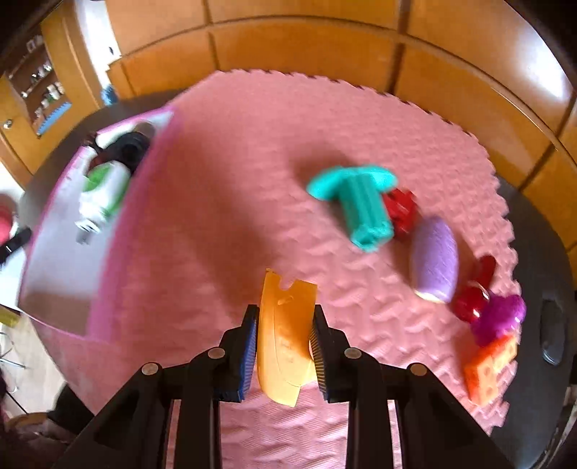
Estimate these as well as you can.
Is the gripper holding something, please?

Yes, it is.

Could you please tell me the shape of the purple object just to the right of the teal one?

Rounded and elongated, like an oval.

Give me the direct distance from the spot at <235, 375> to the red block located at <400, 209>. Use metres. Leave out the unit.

0.179

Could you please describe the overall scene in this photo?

A black gripper is holding an orange object above a pink textured mat on a table. Several colourful objects in teal, red, purple, magenta and orange lie on the right side of the mat, and an open box with a few items in it sits on the left. Curved wooden panelling runs along the back.

